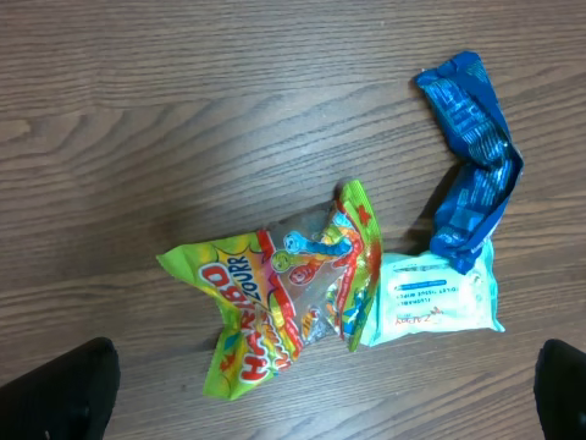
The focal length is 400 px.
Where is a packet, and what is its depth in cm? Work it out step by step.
Location: (432, 300)
Edges: (422, 253), (431, 331)
Apparent size = sqrt((431 - 422)^2 + (331 - 253)^2) = 79 px
True size ≈ 6.6 cm
Distance = focal length * true size / apparent size = 400 * 6.6 / 79 = 33.4 cm
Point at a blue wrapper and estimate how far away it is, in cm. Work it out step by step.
Location: (457, 86)
Edges: (463, 53), (481, 253)
Apparent size = sqrt((481 - 463)^2 + (253 - 53)^2) = 201 px
True size ≈ 16.7 cm
Distance = focal length * true size / apparent size = 400 * 16.7 / 201 = 33.2 cm
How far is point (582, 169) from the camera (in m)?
0.381
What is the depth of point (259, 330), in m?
0.289
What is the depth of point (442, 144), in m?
0.350
